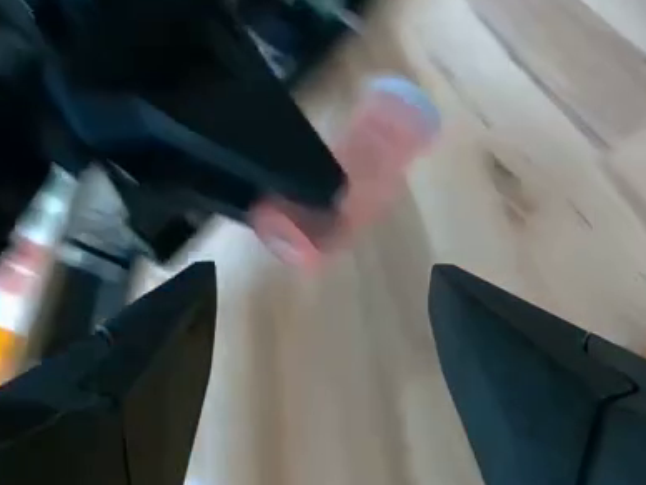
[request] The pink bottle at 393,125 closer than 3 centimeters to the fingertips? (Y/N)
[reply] N
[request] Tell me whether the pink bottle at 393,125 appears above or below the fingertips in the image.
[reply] above
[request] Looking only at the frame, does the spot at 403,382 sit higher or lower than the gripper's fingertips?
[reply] lower
